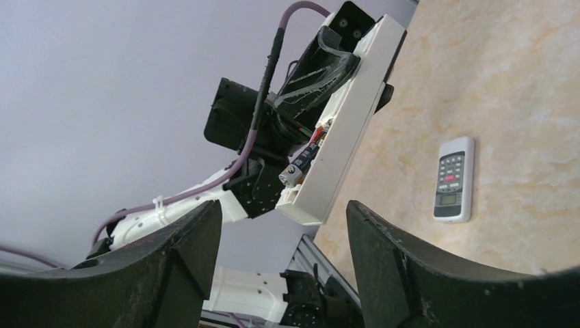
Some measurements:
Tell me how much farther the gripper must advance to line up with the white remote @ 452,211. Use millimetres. Approx. 140 millimetres.
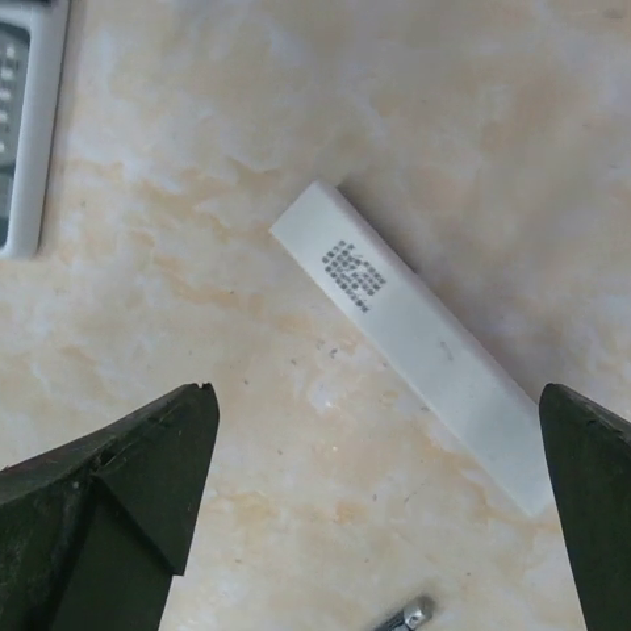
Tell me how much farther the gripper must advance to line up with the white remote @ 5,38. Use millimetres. Approx. 179 millimetres.
